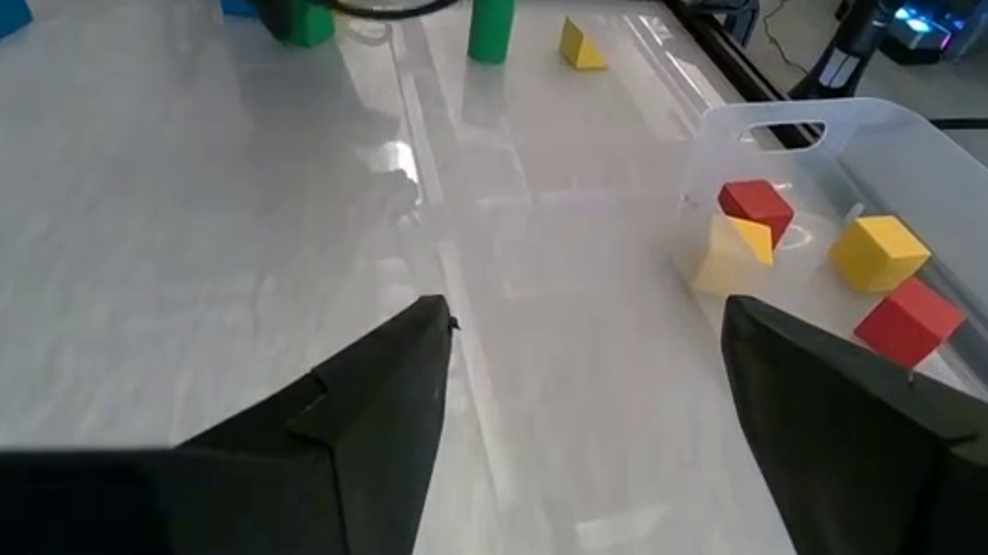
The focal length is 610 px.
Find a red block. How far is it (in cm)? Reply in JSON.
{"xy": [912, 321], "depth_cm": 28.9}
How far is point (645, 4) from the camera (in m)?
0.60
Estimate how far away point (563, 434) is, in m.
0.26
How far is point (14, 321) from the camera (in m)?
0.25
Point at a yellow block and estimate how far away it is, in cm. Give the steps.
Position in the image: (880, 254)
Endpoints: (847, 283), (904, 226)
Span in pixels = √((904 − 847)² + (283 − 226)²) = 81 px
Actual span ≈ 4.3 cm
Depth = focal length × actual span / span in pixels = 610 × 4.3 / 81 = 32.4 cm
